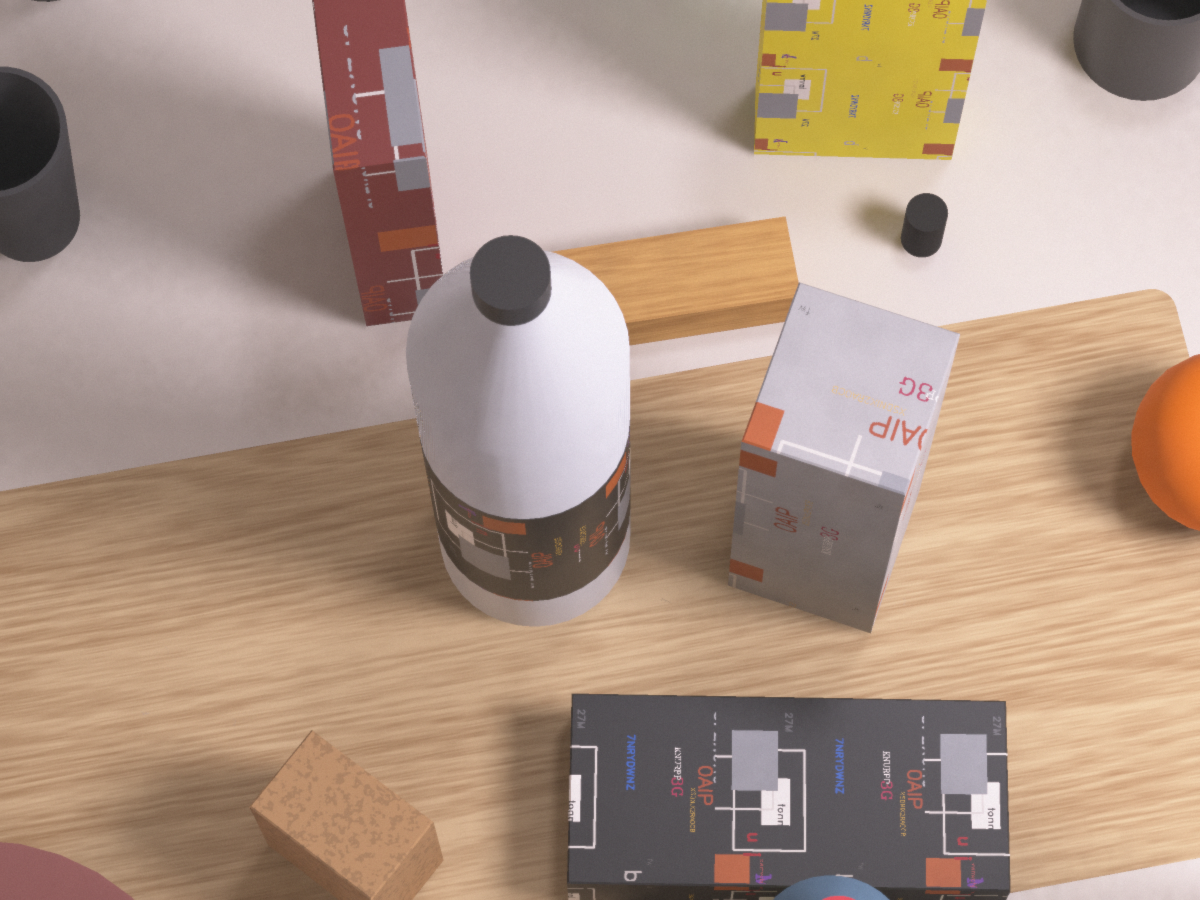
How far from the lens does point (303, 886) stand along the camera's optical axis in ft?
4.607

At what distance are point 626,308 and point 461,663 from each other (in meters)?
0.182

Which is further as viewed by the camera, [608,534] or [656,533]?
[656,533]

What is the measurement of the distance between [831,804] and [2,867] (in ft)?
1.203

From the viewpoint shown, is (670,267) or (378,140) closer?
(378,140)

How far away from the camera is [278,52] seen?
5.066 feet

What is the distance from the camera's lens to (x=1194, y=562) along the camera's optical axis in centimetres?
145.1

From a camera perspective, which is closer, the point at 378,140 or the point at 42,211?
the point at 378,140

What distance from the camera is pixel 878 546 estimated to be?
132.5 centimetres

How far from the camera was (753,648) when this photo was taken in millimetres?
1439

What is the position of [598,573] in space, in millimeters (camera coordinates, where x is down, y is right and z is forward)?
(55, -1, 1406)

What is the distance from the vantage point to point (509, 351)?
3.901ft

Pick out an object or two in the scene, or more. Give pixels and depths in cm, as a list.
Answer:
- cap [924,225]: 147.6 cm

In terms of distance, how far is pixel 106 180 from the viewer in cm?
152.2

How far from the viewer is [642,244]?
147.6 centimetres

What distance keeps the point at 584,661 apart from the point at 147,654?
0.200 meters

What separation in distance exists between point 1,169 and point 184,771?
307 mm

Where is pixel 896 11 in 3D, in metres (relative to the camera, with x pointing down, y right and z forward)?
(-0.192, 0.130, 1.379)
